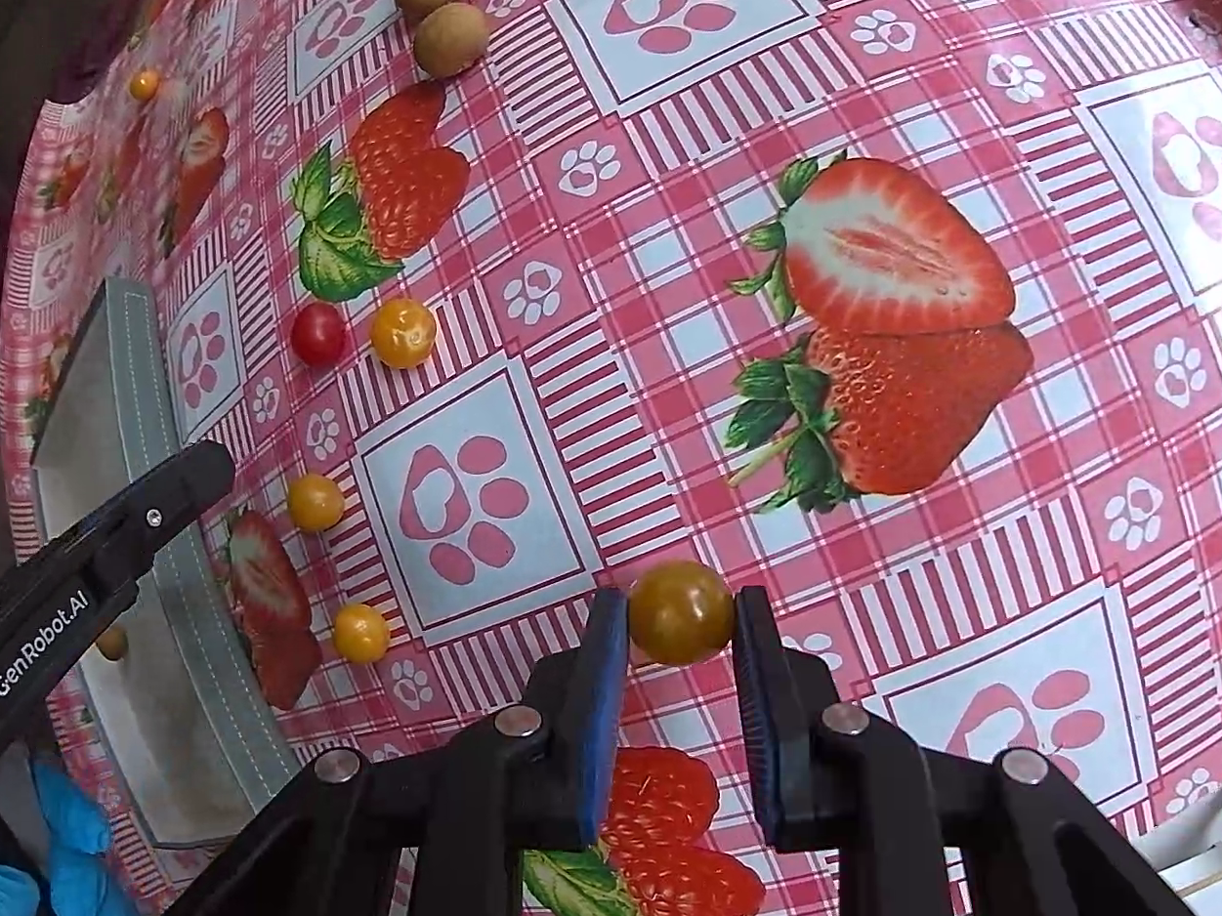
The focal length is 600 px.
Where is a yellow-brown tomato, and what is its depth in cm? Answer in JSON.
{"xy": [680, 610], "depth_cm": 11.5}
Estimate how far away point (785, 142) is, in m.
0.15
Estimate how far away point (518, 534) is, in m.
0.17
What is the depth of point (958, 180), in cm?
13.5
